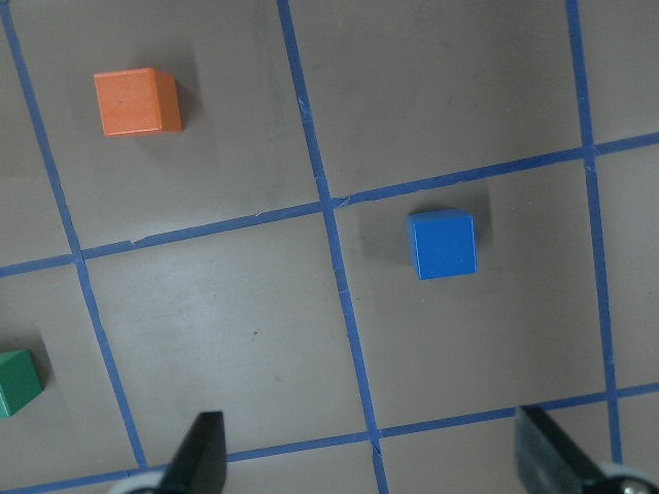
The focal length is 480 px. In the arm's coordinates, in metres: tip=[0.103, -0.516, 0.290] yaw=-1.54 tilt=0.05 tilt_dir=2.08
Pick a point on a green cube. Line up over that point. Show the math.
Green cube: at (19, 380)
Spot straight below the gripper: (359, 266)
Error right in the picture ≈ -0.329 m
Error up in the picture ≈ -0.106 m
Picture right, in the arm's axes = (cos(yaw), sin(yaw)) = (cos(-1.54), sin(-1.54)) = (0.031, -1.000)
Picture up, in the arm's axes = (-sin(yaw), cos(yaw)) = (1.000, 0.031)
Move = error right * picture right + error up * picture up = -0.329 * (0.031, -1.000) + (-0.106) * (1.000, 0.031) = (-0.116, 0.326) m
Target = tip + move = (0.103, -0.516) + (-0.116, 0.326) = (-0.013, -0.190) m
Distance to move = sqrt((-0.116)^2 + 0.326^2) = 0.346 m
Already lined up (within 0.02 m)? 0.346 >= 0.02, so no
